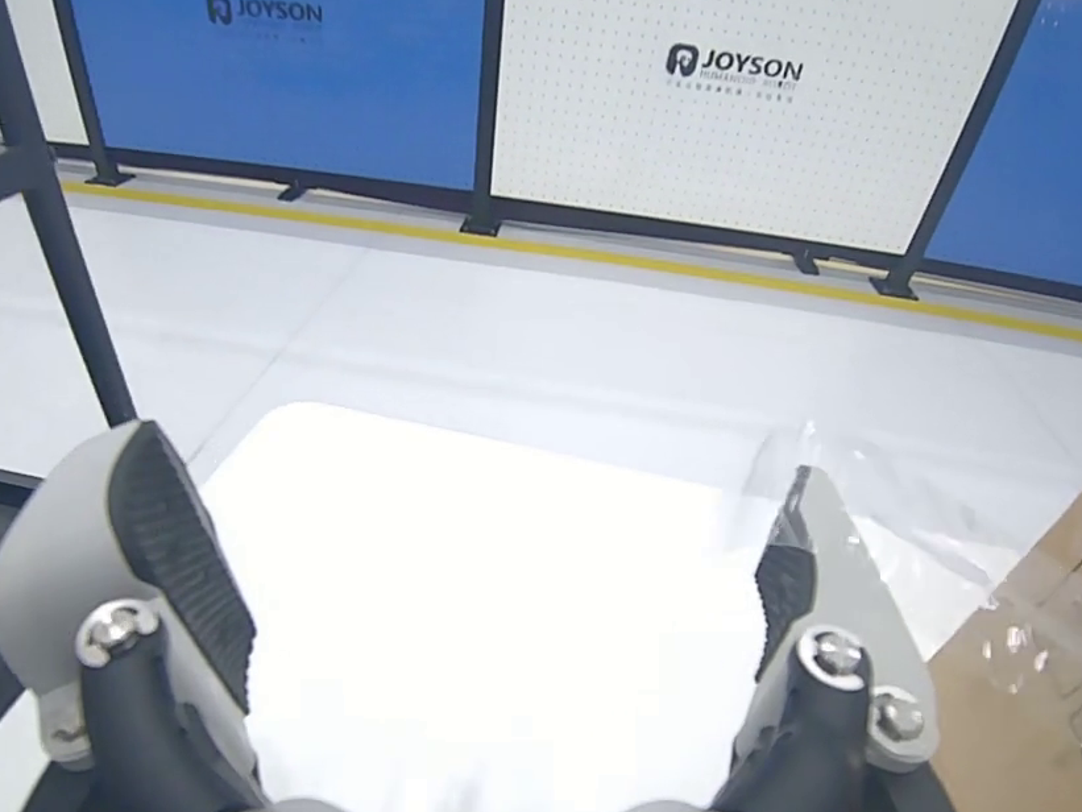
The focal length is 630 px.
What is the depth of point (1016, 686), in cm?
20.8
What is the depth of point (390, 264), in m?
2.022
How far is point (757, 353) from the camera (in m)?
1.779
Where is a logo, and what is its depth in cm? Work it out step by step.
Position in the image: (724, 71)
Endpoints: (665, 62), (798, 82)
Size in pixels = √((798 - 665)² + (82 - 62)²) = 134 px
True size ≈ 41.3 cm
Depth = focal length · true size / size in pixels = 630 · 41.3 / 134 = 194.2 cm
